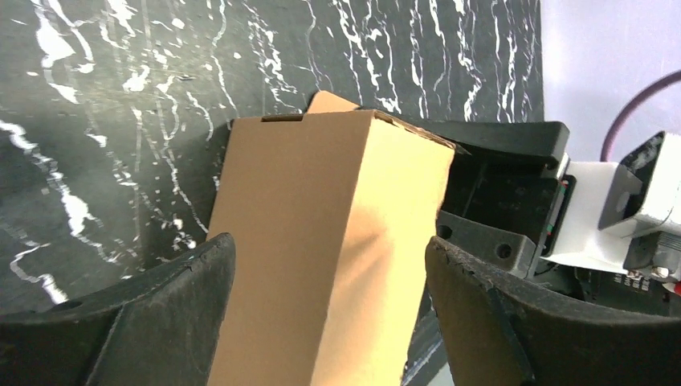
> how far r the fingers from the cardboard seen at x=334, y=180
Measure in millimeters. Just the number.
27
